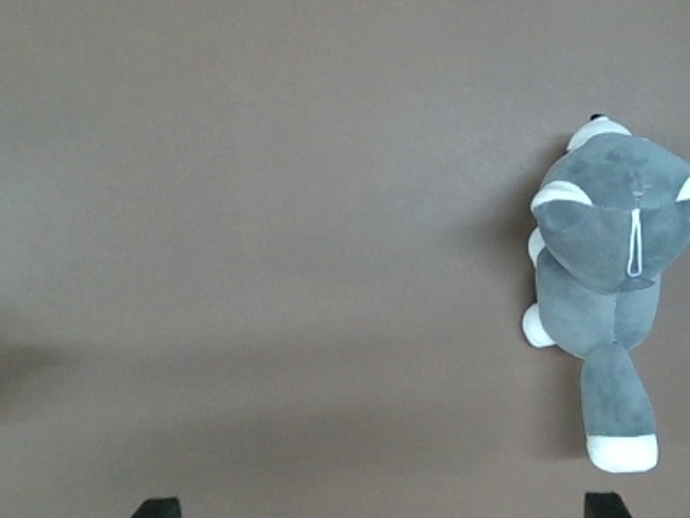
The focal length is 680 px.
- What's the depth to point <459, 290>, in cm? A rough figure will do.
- 61 cm
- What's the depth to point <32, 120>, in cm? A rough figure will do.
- 65 cm
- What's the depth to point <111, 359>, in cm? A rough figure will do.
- 65 cm
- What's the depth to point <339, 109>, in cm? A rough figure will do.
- 61 cm
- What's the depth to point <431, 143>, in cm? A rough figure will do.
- 61 cm
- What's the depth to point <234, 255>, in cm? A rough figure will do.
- 63 cm
